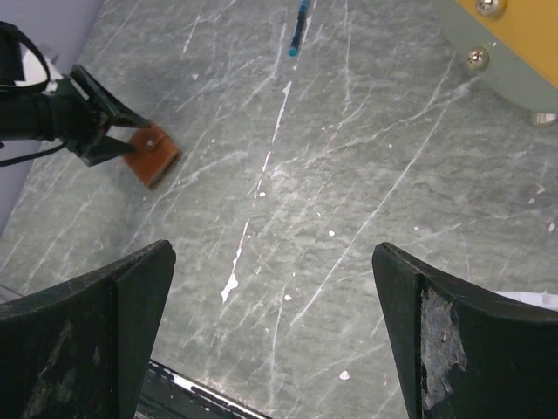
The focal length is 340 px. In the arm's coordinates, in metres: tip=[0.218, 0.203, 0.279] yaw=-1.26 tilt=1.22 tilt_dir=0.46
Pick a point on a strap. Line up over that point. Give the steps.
Strap: at (22, 89)
Spot straight below the gripper: (370, 289)
Error right in the image ≈ -0.346 m
Error up in the image ≈ 0.214 m
Image right, in the arm's axes = (cos(yaw), sin(yaw)) = (cos(-1.26), sin(-1.26)) = (0.306, -0.952)
Image up, in the arm's axes = (-sin(yaw), cos(yaw)) = (0.952, 0.306)
Move = error right * image right + error up * image up = -0.346 * (0.306, -0.952) + 0.214 * (0.952, 0.306) = (0.098, 0.395) m
Target = tip + move = (0.218, 0.203) + (0.098, 0.395) = (0.316, 0.598) m
Length of the move = sqrt(0.098^2 + 0.395^2) = 0.407 m
Lined up before moving (within 0.02 m)? 0.407 >= 0.02, so no
